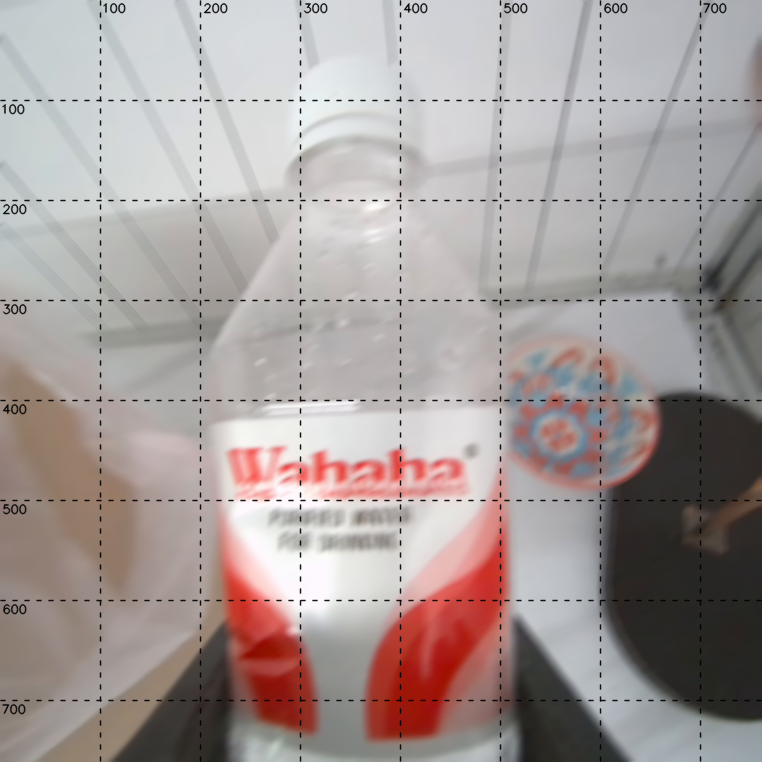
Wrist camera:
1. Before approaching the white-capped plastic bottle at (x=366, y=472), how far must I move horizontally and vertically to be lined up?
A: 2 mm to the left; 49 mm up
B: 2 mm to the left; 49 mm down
A: 2 mm to the left; 49 mm up
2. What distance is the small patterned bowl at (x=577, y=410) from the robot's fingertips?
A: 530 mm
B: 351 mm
B: 351 mm
